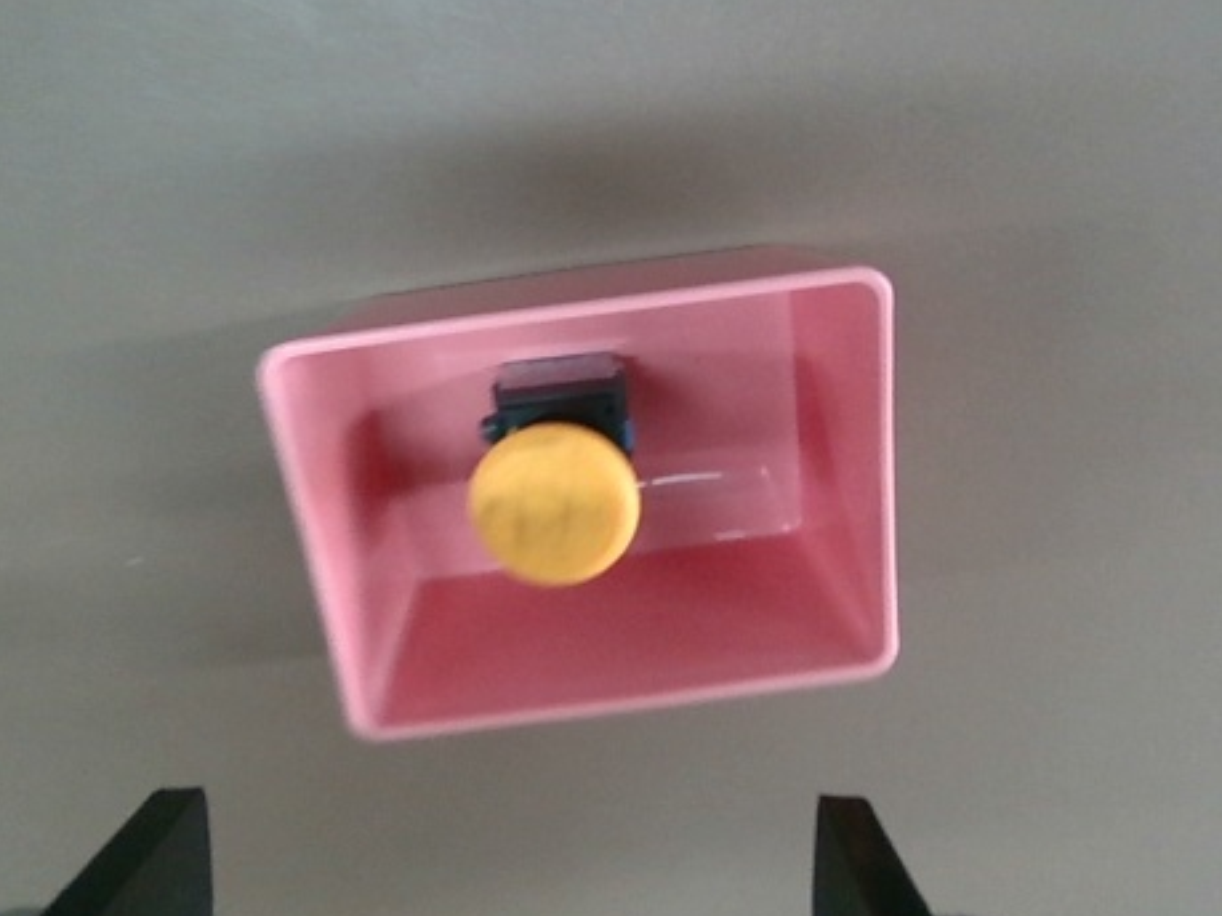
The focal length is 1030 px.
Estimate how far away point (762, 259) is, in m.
0.271
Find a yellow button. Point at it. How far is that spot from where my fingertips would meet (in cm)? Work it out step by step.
Where the fingertips would meet: pixel (521, 821), depth ≈ 16.4 cm
Yellow button: pixel (557, 501), depth ≈ 23.6 cm
Ahead = object depth - fingertip depth = 23.6 - 16.4 = 7.2 cm
Right of the fingertips ≈ 0.4 cm
Down from the fingertips ≈ -4.7 cm
Distance = √(ahead² + right² + down²) = √(7.2² + 0.4² + (-4.7)²) = 8.6 cm
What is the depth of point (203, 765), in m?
0.355
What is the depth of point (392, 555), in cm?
31.5
